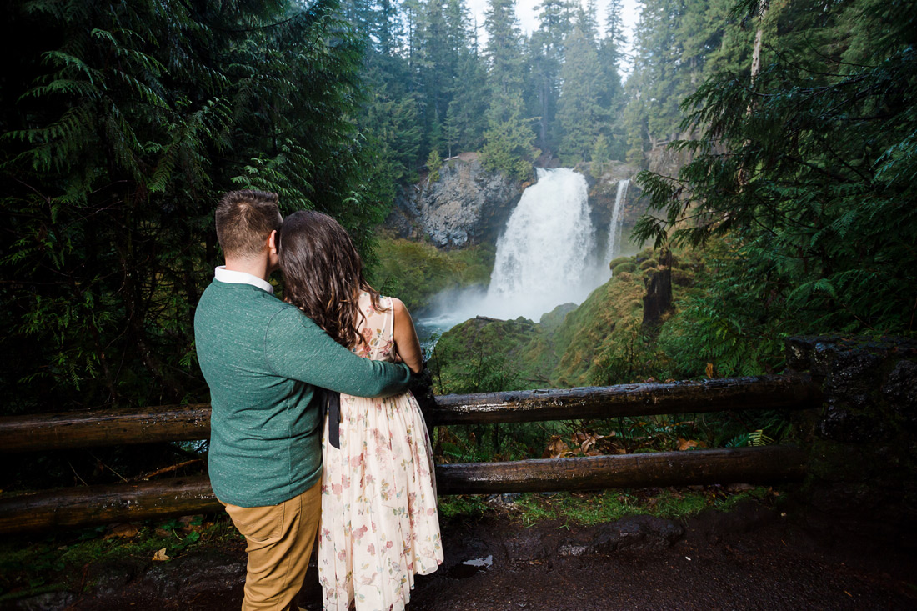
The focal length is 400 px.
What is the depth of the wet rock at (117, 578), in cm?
255.1
